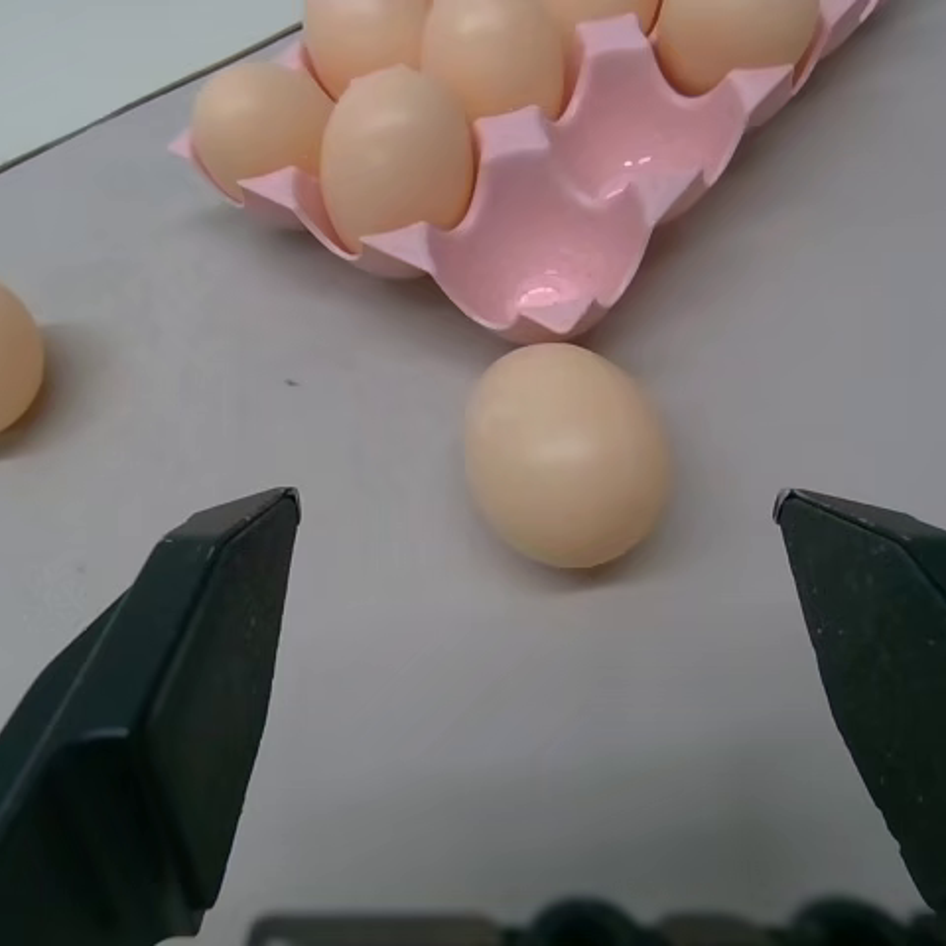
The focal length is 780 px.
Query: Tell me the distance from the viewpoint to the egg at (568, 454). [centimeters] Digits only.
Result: 13.6
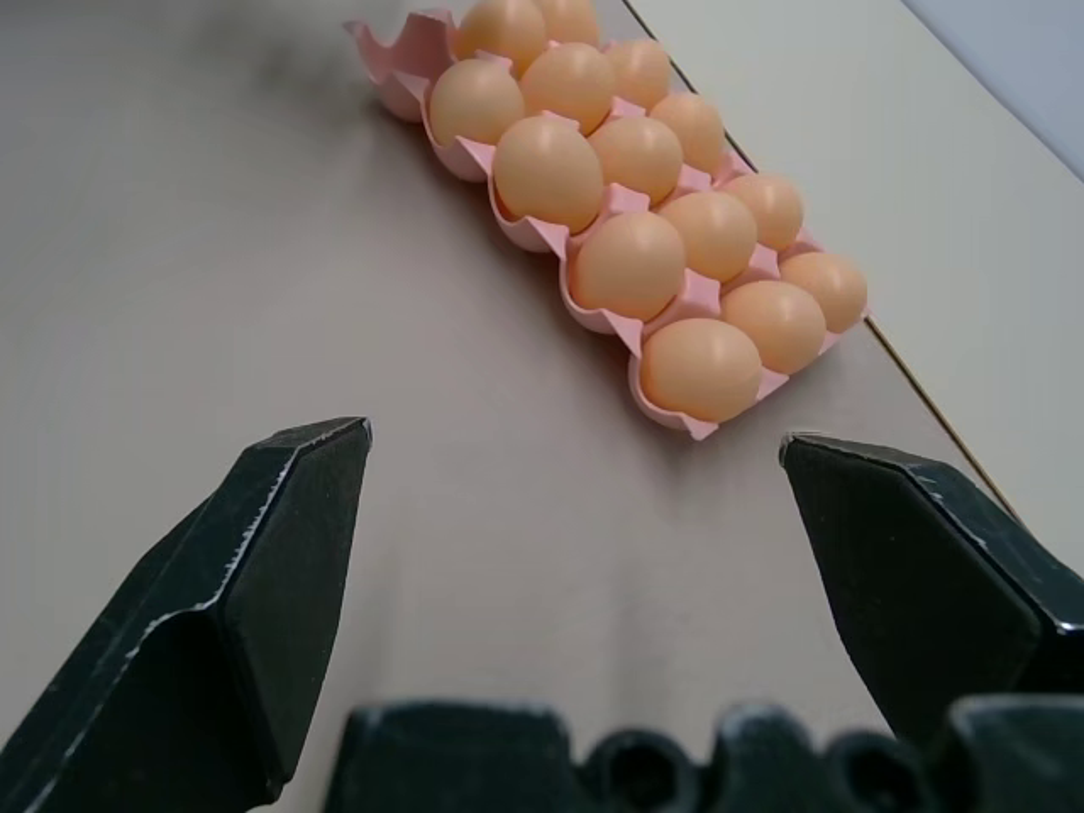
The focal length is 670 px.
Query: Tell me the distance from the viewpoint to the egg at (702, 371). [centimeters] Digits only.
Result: 23.0
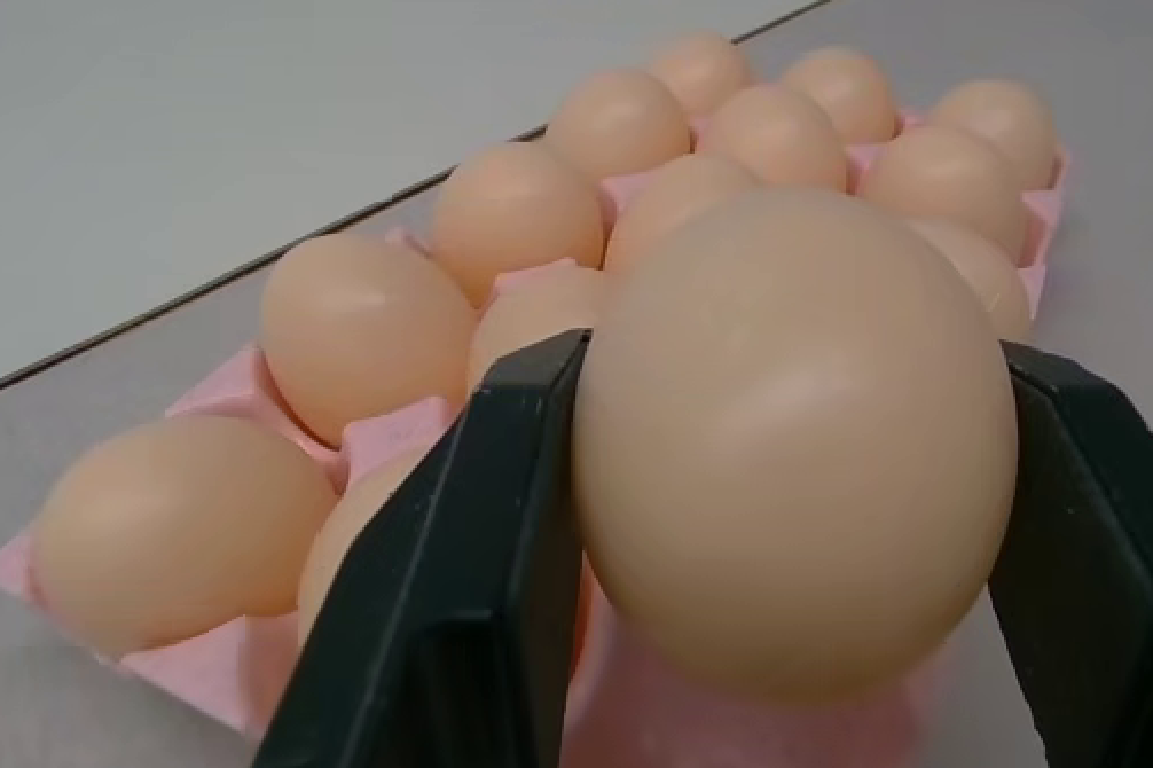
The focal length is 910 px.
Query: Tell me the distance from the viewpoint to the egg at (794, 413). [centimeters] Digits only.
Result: 7.3
